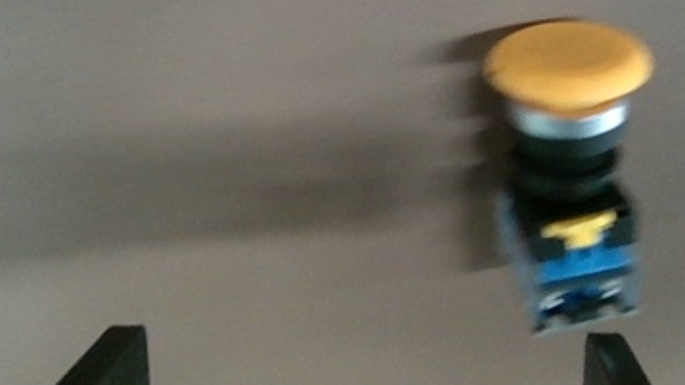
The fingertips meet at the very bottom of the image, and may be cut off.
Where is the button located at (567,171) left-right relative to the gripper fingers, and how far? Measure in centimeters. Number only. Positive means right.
+4.9

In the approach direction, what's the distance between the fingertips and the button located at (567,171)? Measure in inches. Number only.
1.1

